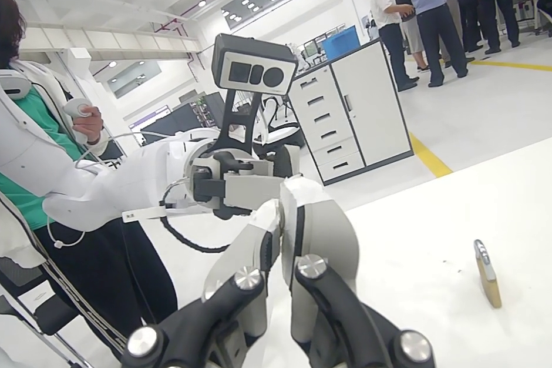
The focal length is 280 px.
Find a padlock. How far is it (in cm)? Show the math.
Position in the image: (488, 273)
Endpoints: (479, 239), (495, 308)
Span in the image = sqrt((495 - 479)**2 + (308 - 239)**2) = 71 px
Real span ~ 7.0 cm
Distance from the camera = focal length * real span / span in the image = 280 * 7.0 / 71 = 27.6 cm
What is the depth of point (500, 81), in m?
2.748
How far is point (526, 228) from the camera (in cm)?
32.0
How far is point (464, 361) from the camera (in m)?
0.236
